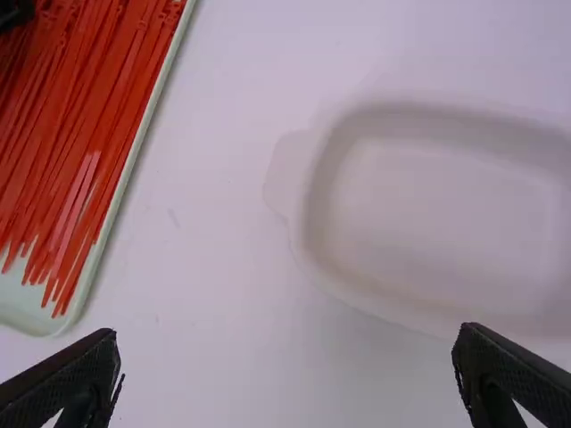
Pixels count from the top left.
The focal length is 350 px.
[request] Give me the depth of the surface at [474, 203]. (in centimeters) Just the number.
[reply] 24.2
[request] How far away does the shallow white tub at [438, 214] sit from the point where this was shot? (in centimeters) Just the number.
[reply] 24.5
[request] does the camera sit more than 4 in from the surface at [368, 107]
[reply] Yes.
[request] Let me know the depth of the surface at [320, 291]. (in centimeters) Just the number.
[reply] 25.2
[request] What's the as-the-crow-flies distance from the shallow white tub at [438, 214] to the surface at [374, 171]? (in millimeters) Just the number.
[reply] 54
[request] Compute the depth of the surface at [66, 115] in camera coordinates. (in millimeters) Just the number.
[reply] 317
